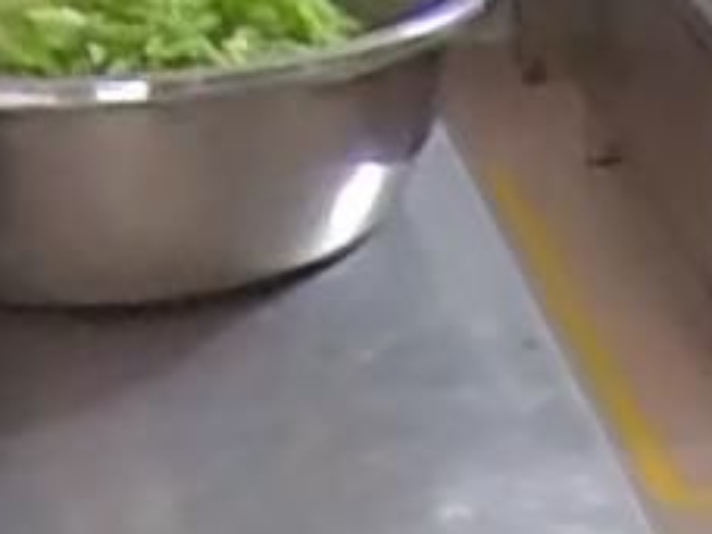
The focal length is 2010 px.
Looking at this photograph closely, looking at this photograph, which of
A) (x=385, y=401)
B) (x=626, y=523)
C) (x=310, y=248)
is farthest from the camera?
(x=310, y=248)

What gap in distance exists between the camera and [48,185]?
1.181 metres

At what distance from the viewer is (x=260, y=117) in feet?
3.862

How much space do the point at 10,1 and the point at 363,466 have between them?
45.0 centimetres

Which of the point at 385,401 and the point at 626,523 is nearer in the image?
the point at 626,523

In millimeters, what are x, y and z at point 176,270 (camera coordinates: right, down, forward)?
(-114, 2, 1274)

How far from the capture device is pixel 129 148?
115.7cm

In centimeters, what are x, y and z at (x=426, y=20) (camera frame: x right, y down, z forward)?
(4.4, -15.4, 126.9)

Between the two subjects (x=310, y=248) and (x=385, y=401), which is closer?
(x=385, y=401)

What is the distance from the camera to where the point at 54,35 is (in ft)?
4.335

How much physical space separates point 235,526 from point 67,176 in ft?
0.762

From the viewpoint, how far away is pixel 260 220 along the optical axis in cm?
127.2

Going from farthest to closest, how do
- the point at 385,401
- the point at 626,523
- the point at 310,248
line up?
the point at 310,248, the point at 385,401, the point at 626,523

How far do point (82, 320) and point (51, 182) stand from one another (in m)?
0.118

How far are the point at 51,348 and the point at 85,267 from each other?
0.056 metres

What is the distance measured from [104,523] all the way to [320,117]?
0.303m

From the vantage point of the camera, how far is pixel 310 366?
1.207m

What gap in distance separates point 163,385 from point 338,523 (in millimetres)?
148

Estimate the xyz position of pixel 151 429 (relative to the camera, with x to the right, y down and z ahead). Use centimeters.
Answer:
(-11.7, 9.3, 114.1)

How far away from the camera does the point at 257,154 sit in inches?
47.59

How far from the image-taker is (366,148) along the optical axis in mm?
1346

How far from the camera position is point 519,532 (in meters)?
1.062
